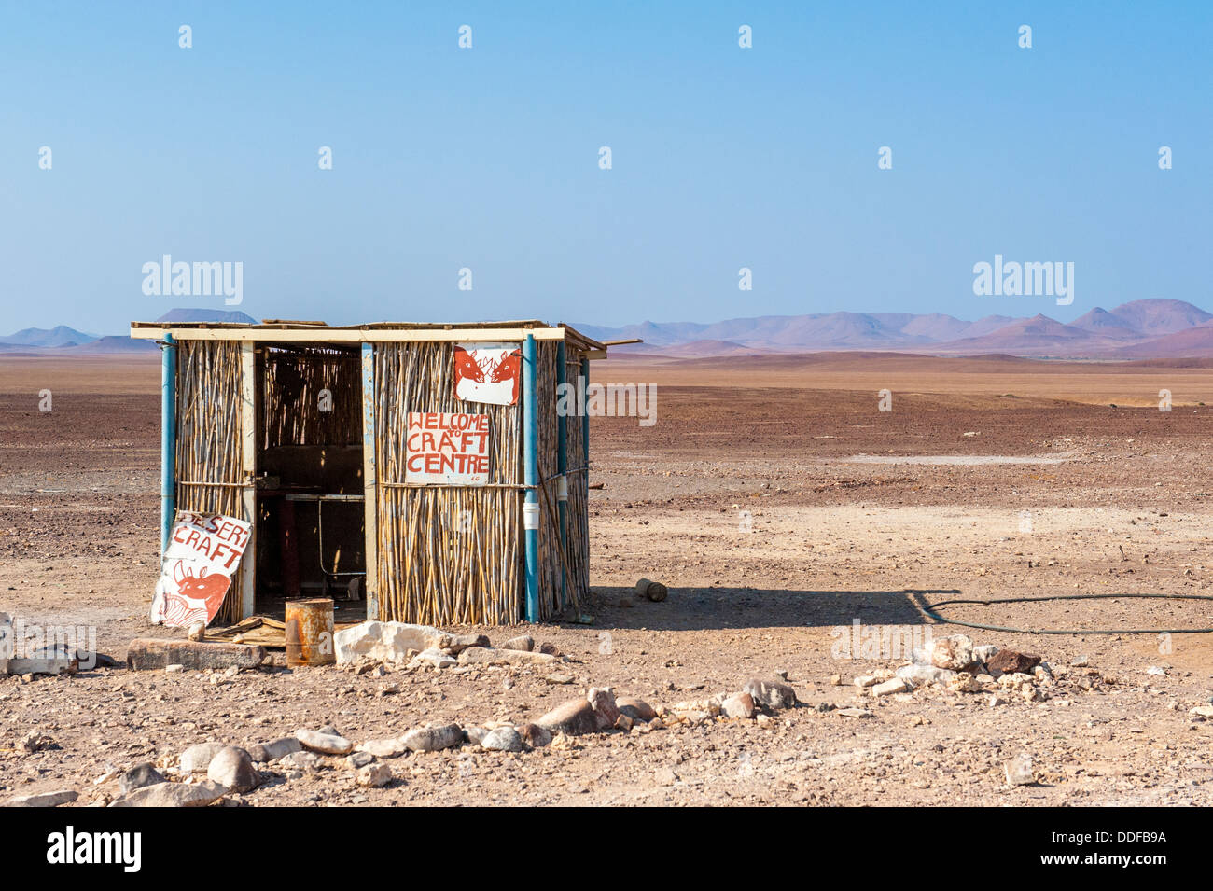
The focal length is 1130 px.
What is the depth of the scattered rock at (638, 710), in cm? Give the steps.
Edge pixels: (615, 703), (656, 713)
Physical size ≈ 26.6 cm
Apparent size = √((656 − 615)² + (713 − 703)²) = 42 px
Distance = focal length × physical size / apparent size = 1130 × 26.6 / 42 = 715.7 cm
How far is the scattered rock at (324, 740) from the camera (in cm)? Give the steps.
Edge pixels: (295, 736), (353, 748)
Physical size ≈ 34.2 cm
Apparent size = √((353 − 295)² + (748 − 736)²) = 59 px
Distance = focal length × physical size / apparent size = 1130 × 34.2 / 59 = 655.0 cm
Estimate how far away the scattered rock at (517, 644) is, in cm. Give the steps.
Edge pixels: (502, 644), (534, 647)
Physical size ≈ 25.1 cm
Apparent size = √((534 − 502)² + (647 − 644)²) = 32 px
Distance = focal length × physical size / apparent size = 1130 × 25.1 / 32 = 886.3 cm
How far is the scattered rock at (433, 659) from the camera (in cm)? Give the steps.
Edge pixels: (412, 659), (457, 662)
Physical size ≈ 34.2 cm
Apparent size = √((457 − 412)² + (662 − 659)²) = 45 px
Distance = focal length × physical size / apparent size = 1130 × 34.2 / 45 = 858.8 cm
